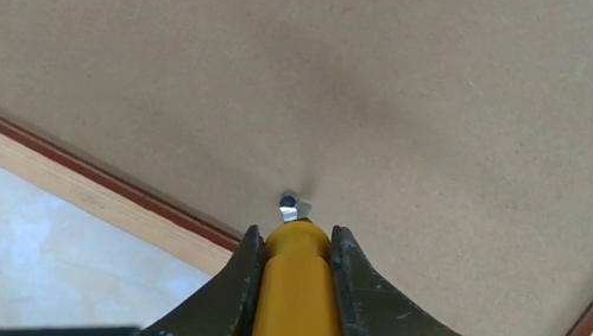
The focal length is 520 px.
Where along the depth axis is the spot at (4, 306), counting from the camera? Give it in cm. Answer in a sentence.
The z-distance from the camera to the spot at (4, 306) is 25.6cm.

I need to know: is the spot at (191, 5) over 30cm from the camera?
no

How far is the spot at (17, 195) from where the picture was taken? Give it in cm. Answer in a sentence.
The spot at (17, 195) lies at roughly 23.8cm from the camera.

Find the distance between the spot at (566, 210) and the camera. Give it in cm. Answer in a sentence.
The distance between the lens and the spot at (566, 210) is 19.2cm.

